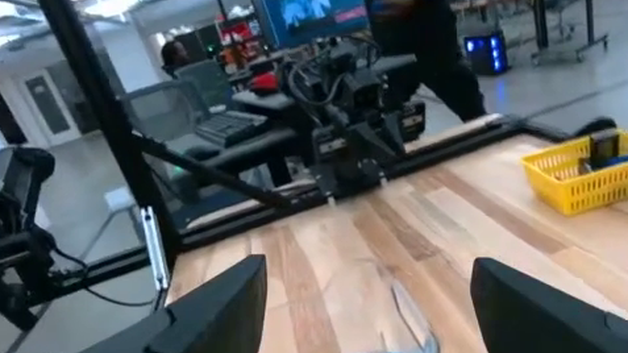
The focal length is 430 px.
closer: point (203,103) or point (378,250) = point (378,250)
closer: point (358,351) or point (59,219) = point (358,351)
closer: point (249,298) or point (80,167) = point (249,298)
